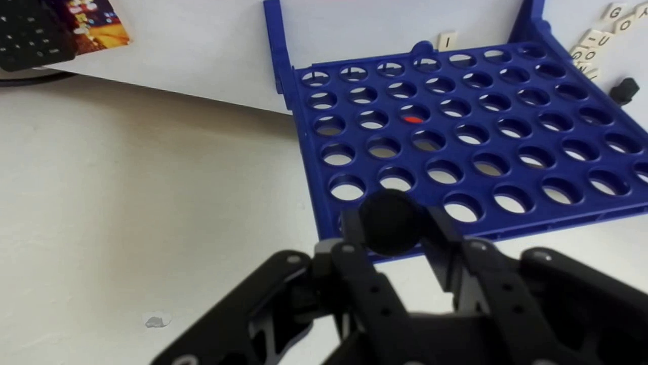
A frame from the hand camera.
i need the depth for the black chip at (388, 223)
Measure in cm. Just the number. 16.8
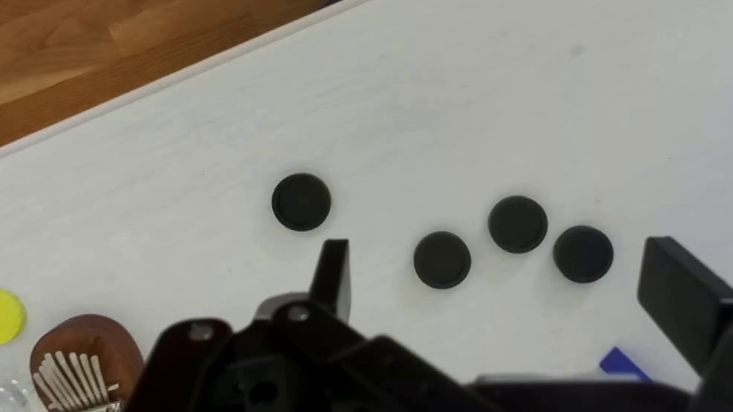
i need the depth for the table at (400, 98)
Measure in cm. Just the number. 28.3
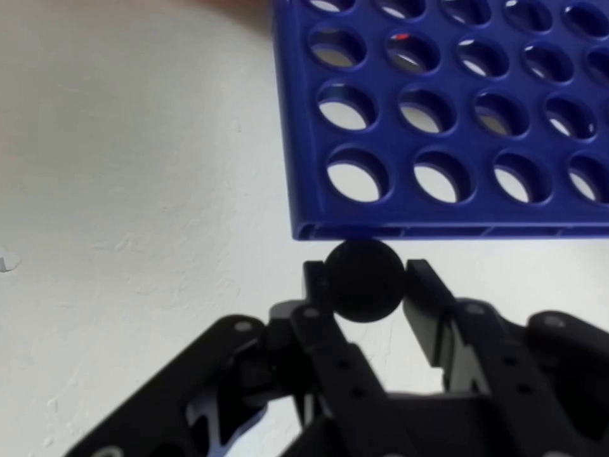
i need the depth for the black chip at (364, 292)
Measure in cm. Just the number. 16.2
